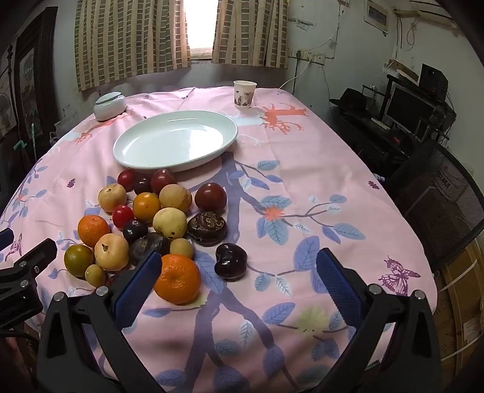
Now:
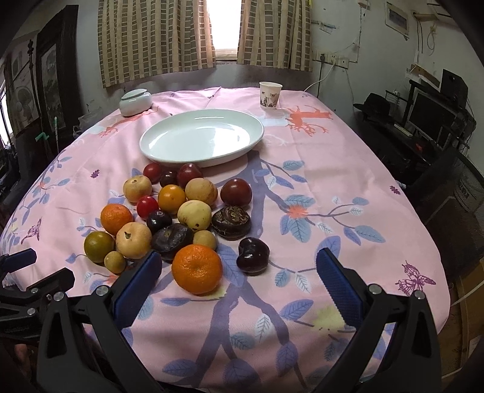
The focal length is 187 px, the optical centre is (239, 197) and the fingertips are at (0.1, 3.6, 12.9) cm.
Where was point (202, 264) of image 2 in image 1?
[180, 275]
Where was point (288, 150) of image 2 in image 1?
[263, 150]
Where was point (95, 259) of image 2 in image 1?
[76, 274]
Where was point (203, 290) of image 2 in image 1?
[183, 300]
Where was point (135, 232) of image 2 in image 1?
[112, 244]
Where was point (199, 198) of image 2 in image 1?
[173, 205]
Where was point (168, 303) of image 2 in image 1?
[150, 315]
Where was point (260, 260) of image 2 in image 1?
[238, 266]
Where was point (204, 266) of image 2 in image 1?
[181, 276]
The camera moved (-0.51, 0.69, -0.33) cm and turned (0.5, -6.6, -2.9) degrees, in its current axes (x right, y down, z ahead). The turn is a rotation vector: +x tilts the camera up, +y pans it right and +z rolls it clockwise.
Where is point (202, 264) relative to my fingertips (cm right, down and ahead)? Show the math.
In image 1: (180, 275)
Lens distortion: too large to triangulate
Depth by eye ≈ 14.6 cm
Right of the camera ≈ -3.1 cm
Down from the camera ≈ 5.6 cm
Offset = (right, down, depth) − fingertips = (-3.1, 5.6, 14.6) − (0.1, 3.6, 12.9) = (-3.2, 2.0, 1.7) cm
Between the fingers? no
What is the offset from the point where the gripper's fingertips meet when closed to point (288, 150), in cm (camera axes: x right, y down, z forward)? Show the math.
In image 1: (263, 150)
Lens distortion: small
Without the rotation = (263, 150) rotated by (-0.5, 6.6, 2.9) degrees = (288, 153)
Shift in y = 153 − 150 = 3 px, too small to triangulate
Depth by eye ≈ 34.4 cm
Right of the camera ≈ 9.5 cm
Down from the camera ≈ -9.1 cm
Offset = (right, down, depth) − fingertips = (9.5, -9.1, 34.4) − (0.1, 3.6, 12.9) = (9.4, -12.7, 21.5) cm
Between the fingers? no
